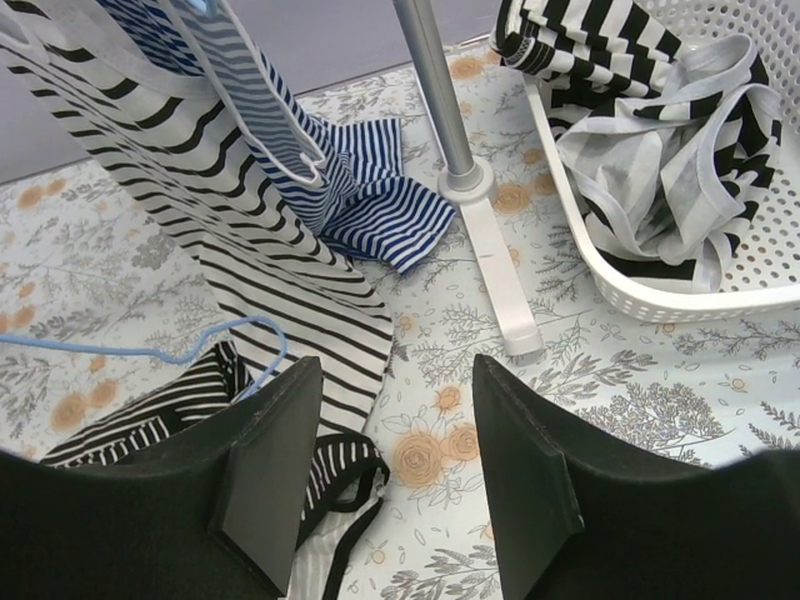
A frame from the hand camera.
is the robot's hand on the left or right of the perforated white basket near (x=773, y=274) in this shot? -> Left.
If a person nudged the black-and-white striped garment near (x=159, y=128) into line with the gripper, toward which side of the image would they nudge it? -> Right.
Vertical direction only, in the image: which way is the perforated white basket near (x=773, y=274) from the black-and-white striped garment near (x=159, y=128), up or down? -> Down.
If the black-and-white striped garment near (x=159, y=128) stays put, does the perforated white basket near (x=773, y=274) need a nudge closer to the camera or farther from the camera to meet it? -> Closer.
